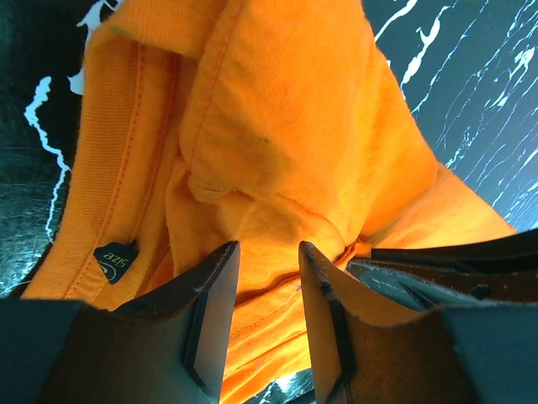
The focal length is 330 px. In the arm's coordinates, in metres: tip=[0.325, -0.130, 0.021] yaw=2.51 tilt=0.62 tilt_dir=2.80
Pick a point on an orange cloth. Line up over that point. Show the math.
Orange cloth: at (250, 122)
Where the gripper would land: (260, 241)
Offset right in the picture ~ -0.005 m
Offset up in the picture ~ 0.061 m
Picture right, in the arm's axes = (cos(yaw), sin(yaw)) = (cos(2.51), sin(2.51)) = (-0.807, 0.590)
Picture up, in the arm's axes = (-sin(yaw), cos(yaw)) = (-0.590, -0.807)
Move = offset right * picture right + offset up * picture up = -0.005 * (-0.807, 0.590) + 0.061 * (-0.590, -0.807) = (-0.032, -0.052) m
Goal = tip + move = (0.325, -0.130) + (-0.032, -0.052) = (0.293, -0.182) m
Distance to move = sqrt((-0.032)**2 + (-0.052)**2) = 0.061 m
Lined up before the move (within 0.02 m)? 0.061 >= 0.02, so no
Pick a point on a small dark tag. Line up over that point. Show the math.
Small dark tag: at (114, 257)
Where the gripper would land: (260, 241)
Offset right in the picture ~ -0.059 m
Offset up in the picture ~ 0.021 m, ignoring height (the point only appears below the landing spot because of the viewpoint)
Picture right, in the arm's axes = (cos(yaw), sin(yaw)) = (cos(2.51), sin(2.51)) = (-0.807, 0.590)
Picture up, in the arm's axes = (-sin(yaw), cos(yaw)) = (-0.590, -0.807)
Move = offset right * picture right + offset up * picture up = -0.059 * (-0.807, 0.590) + 0.021 * (-0.590, -0.807) = (0.035, -0.052) m
Goal = tip + move = (0.325, -0.130) + (0.035, -0.052) = (0.360, -0.182) m
Distance to move = sqrt(0.035**2 + (-0.052)**2) = 0.063 m
Lined up before the move (within 0.02 m)? 0.063 >= 0.02, so no
